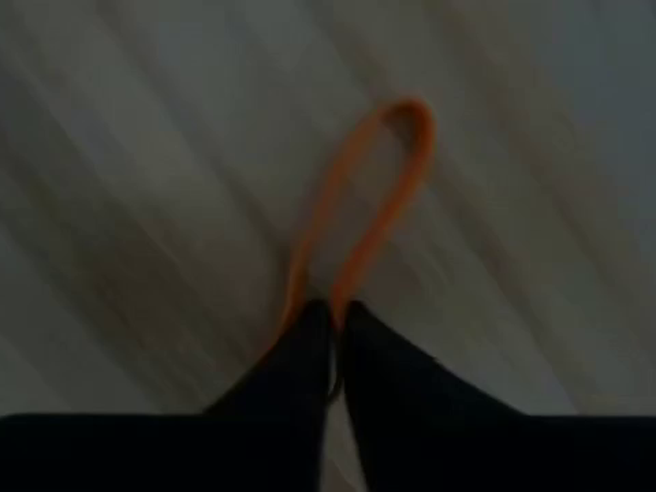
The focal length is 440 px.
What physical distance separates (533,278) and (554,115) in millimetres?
33

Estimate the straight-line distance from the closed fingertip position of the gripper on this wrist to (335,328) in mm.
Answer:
12

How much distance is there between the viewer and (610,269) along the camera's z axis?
0.324 feet

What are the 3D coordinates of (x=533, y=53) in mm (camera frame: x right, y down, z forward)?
(38, -36, 86)

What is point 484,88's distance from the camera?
0.09 m

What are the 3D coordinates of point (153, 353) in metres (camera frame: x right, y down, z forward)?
(-0.040, 0.025, 0.099)

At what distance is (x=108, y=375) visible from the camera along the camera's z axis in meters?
0.10

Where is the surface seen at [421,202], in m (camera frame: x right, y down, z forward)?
(0.019, -0.009, 0.093)

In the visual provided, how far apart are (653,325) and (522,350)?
0.03 metres

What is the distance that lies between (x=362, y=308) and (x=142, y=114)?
0.06 metres

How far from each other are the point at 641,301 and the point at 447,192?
50 millimetres

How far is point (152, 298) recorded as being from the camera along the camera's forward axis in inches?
3.76

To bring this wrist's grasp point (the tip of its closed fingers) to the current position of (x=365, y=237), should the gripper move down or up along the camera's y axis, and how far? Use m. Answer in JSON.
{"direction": "up", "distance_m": 0.021}

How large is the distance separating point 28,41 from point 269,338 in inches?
3.03

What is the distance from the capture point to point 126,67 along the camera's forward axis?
8.3 cm

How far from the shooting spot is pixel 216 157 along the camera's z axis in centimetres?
8.8

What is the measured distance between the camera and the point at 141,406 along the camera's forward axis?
0.10 m

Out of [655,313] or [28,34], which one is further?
[655,313]

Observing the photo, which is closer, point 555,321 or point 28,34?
point 28,34

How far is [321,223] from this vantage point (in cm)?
9.3

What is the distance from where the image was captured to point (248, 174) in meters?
0.09

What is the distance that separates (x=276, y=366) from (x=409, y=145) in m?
0.05

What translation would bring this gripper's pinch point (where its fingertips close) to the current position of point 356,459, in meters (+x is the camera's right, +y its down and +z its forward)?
(0.005, 0.033, 0.000)

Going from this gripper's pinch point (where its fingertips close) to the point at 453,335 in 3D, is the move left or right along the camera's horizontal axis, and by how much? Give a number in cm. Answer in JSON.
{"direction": "right", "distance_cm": 2.6}
